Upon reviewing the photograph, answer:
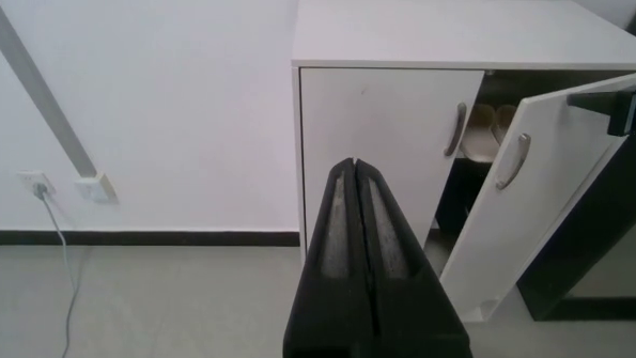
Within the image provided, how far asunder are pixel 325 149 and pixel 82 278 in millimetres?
967

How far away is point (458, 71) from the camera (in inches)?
17.68

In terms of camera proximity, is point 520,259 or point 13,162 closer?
point 520,259

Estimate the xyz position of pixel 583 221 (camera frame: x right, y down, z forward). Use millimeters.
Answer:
(599, 97, 773)

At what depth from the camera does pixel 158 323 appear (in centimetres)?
97.4

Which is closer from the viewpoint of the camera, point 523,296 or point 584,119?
point 584,119

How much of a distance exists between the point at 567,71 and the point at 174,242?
1.091 meters

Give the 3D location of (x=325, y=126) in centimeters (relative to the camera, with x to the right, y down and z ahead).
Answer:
(1.0, -7.4, 49.8)

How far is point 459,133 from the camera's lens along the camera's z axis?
509 millimetres

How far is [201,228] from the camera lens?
43.36 inches

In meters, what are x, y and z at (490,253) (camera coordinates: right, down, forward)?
(0.348, 0.152, 0.699)

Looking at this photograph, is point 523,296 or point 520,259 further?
point 523,296

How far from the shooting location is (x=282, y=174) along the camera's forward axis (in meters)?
0.945

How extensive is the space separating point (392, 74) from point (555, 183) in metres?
0.344

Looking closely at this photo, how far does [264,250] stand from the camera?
113.4 cm

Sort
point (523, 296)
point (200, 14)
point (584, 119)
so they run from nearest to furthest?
point (584, 119), point (200, 14), point (523, 296)

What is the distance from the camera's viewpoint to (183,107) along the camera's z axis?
31.53 inches

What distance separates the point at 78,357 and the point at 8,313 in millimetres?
303

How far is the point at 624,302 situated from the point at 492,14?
3.118 ft

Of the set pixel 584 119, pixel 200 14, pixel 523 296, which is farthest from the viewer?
pixel 523 296

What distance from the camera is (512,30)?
525 millimetres

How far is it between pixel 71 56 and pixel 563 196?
38.35 inches

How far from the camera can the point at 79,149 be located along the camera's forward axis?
87.6cm
